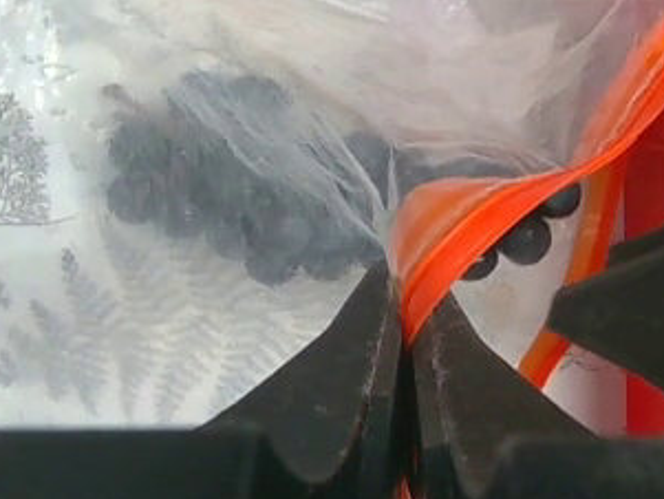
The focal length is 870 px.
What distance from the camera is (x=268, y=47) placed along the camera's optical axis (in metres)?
0.32

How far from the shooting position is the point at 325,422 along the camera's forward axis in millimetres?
82

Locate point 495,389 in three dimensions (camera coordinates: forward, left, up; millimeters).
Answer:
(90, -17, -14)

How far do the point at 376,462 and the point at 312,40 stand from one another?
10.29 inches

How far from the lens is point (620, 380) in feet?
1.19

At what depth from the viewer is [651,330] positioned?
213 millimetres

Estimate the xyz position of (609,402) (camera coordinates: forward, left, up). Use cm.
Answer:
(36.2, -11.8, -6.5)

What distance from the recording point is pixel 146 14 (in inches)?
12.08

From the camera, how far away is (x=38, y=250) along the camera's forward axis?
0.31m

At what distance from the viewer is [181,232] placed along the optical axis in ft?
1.06

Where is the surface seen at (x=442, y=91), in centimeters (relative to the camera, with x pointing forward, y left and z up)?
(32.7, -4.3, 6.1)

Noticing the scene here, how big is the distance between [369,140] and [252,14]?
6.3 cm

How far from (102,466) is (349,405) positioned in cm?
5.5

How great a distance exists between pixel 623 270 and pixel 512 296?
0.14 m

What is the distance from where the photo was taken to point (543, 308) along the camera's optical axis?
13.94 inches

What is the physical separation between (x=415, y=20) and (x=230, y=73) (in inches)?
2.87

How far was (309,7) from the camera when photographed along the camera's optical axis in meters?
0.32
